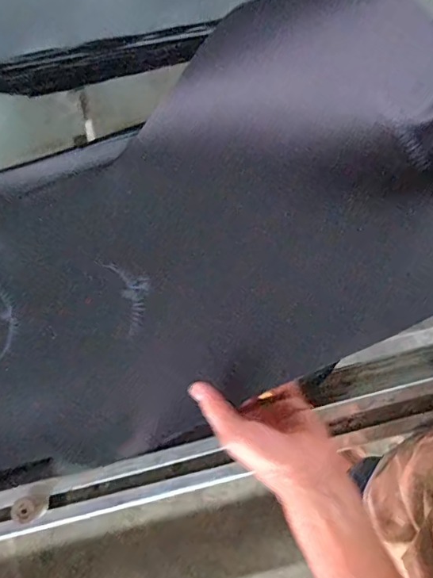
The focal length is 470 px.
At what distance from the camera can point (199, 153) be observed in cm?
47.1

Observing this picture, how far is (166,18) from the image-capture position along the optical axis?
2.013 feet

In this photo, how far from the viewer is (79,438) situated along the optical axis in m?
0.497

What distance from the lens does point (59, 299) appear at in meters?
0.518

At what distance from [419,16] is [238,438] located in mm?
339

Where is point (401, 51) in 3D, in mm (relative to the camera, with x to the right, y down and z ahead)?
(139, -178, 346)

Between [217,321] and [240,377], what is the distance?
0.065 metres

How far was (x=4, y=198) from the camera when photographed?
534 mm

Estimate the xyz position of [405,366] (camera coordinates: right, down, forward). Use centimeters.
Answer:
(20.4, 8.2, 51.0)

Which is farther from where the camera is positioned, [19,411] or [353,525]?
[19,411]

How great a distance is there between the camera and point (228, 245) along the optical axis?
50.0 cm

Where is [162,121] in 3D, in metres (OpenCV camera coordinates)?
(-0.054, -0.169, 0.469)

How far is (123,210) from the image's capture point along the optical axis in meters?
0.508

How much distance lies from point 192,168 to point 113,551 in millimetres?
1025

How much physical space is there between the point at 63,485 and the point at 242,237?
311mm

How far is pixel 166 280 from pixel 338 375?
0.213m

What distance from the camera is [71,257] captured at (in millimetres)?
520

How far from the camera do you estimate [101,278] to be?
0.514 meters

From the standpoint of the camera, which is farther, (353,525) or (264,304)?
(264,304)

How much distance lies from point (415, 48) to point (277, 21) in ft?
0.355
